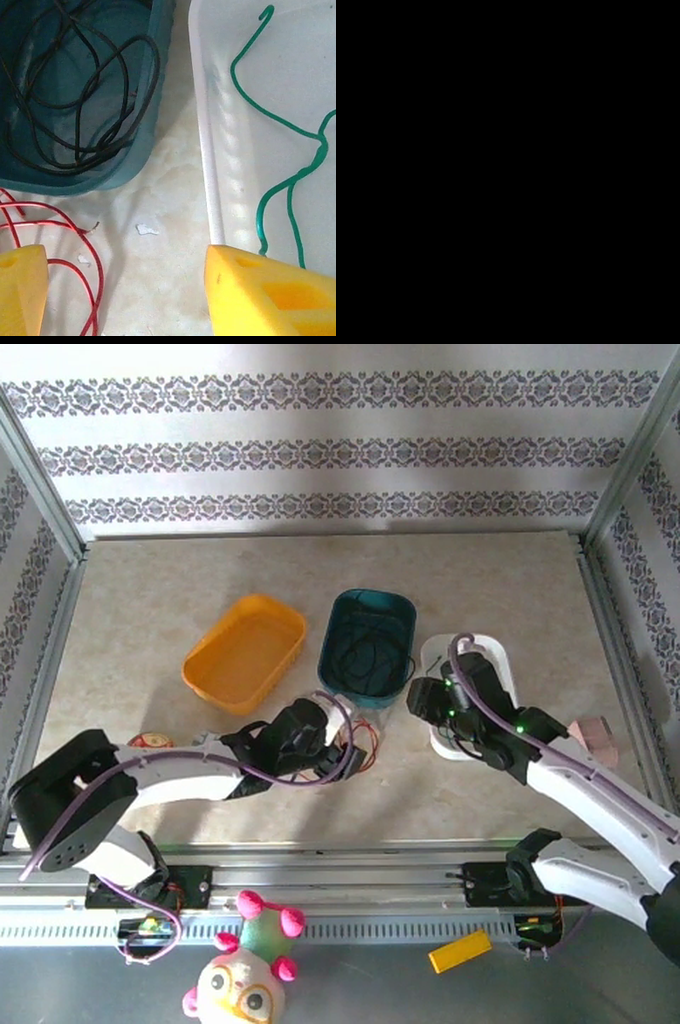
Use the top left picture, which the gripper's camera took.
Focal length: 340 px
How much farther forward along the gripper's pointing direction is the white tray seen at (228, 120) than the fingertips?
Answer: Approx. 5.5 inches
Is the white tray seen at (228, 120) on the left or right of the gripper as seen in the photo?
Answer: Right
